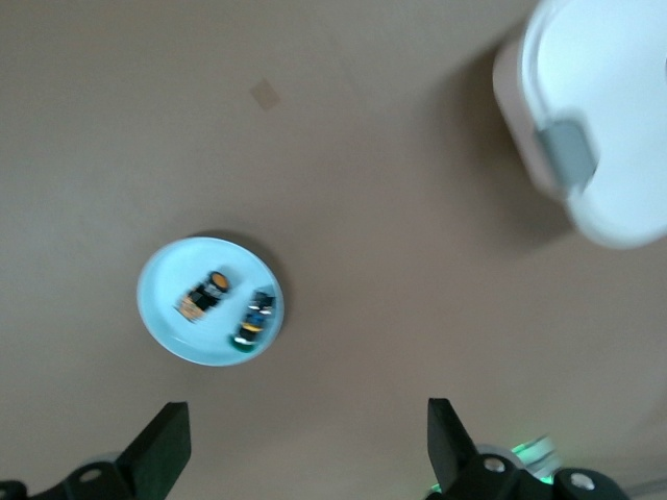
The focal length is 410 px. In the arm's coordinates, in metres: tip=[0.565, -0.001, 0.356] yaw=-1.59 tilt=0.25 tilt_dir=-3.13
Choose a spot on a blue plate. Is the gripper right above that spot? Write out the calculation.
Blue plate: at (186, 260)
Going straight down, the gripper lands at: (325, 208)
Gap right in the image ≈ -0.183 m
Gap up in the image ≈ -0.066 m
Image right, in the arm's axes = (cos(yaw), sin(yaw)) = (cos(-1.59), sin(-1.59)) = (-0.019, -1.000)
Image up, in the arm's axes = (-sin(yaw), cos(yaw)) = (1.000, -0.019)
Move = gap right × image right + gap up × image up = -0.183 × (-0.019, -1.000) + (-0.066) × (1.000, -0.019) = (-0.063, 0.184) m
Target = tip + move = (0.565, -0.001) + (-0.063, 0.184) = (0.502, 0.183) m
Length of the move = √((-0.063)² + 0.184²) = 0.194 m
Lined up (within 0.02 m)? 0.194 ≥ 0.02, so no
